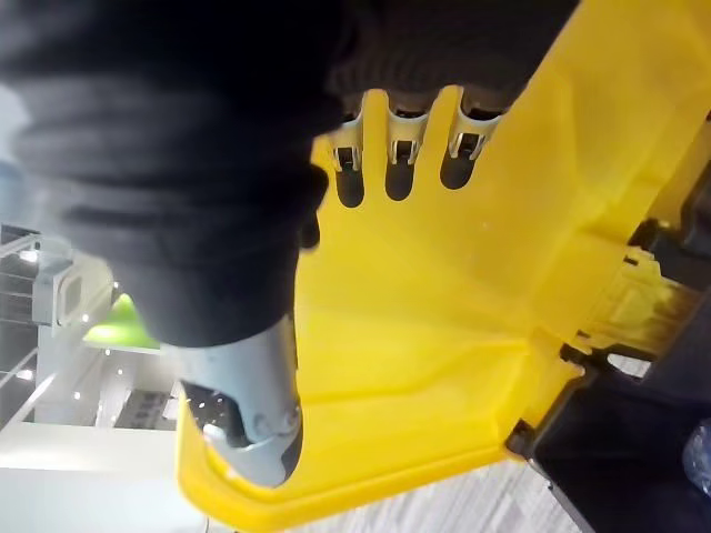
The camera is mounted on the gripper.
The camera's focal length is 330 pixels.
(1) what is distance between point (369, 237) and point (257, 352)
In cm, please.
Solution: ~14.2 centimeters
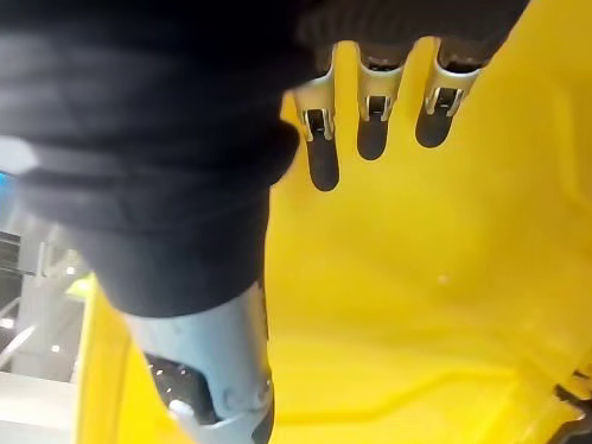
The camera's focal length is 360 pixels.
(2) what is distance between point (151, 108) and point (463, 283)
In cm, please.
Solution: ~25.2 centimeters
